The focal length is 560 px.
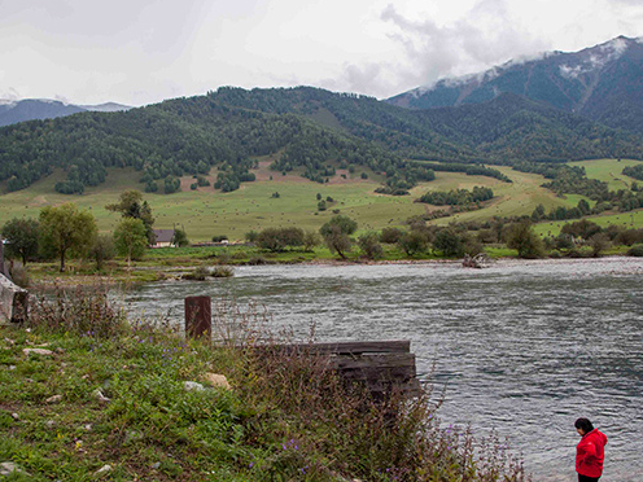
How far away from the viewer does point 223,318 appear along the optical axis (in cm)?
1254

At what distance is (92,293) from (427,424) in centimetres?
728

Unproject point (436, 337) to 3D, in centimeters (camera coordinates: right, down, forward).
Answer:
(527, 446, 2590)

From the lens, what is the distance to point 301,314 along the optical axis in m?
33.3

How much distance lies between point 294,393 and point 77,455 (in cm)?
365

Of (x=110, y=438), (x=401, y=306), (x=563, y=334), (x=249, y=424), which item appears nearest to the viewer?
(x=110, y=438)

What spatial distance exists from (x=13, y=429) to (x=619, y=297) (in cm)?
4391

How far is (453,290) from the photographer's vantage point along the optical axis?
4840 centimetres

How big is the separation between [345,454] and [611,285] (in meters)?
50.2

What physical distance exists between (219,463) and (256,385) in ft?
7.66

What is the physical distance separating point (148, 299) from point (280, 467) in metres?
39.1

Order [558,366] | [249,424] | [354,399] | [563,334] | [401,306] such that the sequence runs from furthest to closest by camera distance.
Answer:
[401,306] → [563,334] → [558,366] → [354,399] → [249,424]

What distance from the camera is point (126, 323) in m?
10.6

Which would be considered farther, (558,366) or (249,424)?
(558,366)

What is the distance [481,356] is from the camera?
21956 mm

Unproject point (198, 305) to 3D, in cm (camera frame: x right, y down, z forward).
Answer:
(-236, 124, 1079)

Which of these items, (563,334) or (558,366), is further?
(563,334)

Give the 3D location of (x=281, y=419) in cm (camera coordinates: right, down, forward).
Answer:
(-49, 221, 696)

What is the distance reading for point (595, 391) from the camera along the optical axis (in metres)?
17.5

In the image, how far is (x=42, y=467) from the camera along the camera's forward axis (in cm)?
478

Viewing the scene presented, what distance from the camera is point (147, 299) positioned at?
42476 millimetres

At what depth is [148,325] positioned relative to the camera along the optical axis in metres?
10.9

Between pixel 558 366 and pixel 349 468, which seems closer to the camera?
pixel 349 468
